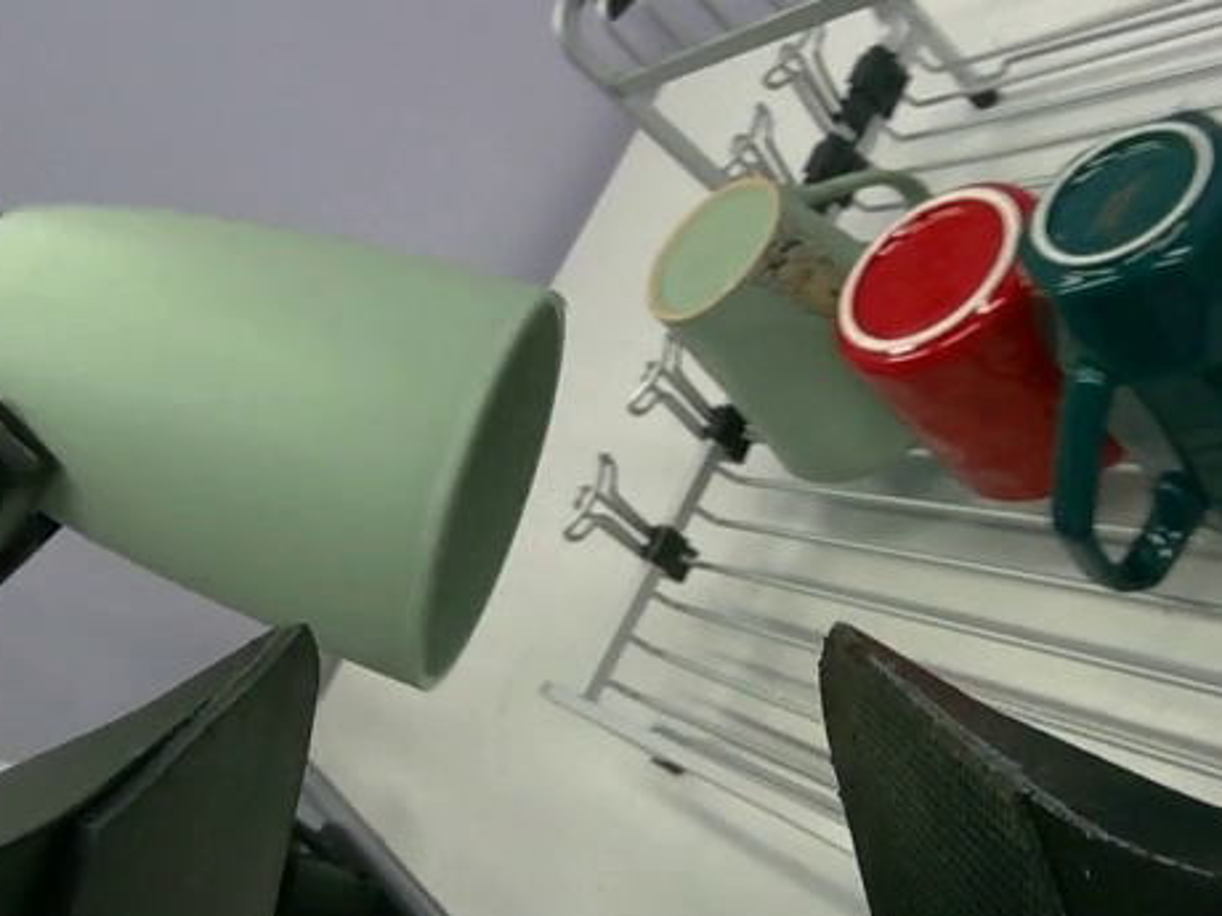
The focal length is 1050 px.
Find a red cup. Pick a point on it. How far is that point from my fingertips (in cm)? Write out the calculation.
Where the fingertips would meet: at (566, 588), depth ≈ 14.9 cm
Red cup: at (968, 341), depth ≈ 33.1 cm
Forward = object depth - fingertip depth = 33.1 - 14.9 = 18.2 cm
Right of the fingertips ≈ 12.6 cm
Down from the fingertips ≈ -5.7 cm
Straight-line distance = √(forward² + right² + down²) = √(18.2² + 12.6² + (-5.7)²) = 22.9 cm
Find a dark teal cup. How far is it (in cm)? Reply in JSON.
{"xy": [1194, 314], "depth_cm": 25.5}
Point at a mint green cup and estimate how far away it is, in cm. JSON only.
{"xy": [237, 418], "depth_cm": 16.3}
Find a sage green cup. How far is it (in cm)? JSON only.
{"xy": [769, 341], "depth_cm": 41.7}
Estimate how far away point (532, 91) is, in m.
0.972
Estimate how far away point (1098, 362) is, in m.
0.277
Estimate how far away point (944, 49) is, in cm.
56.4
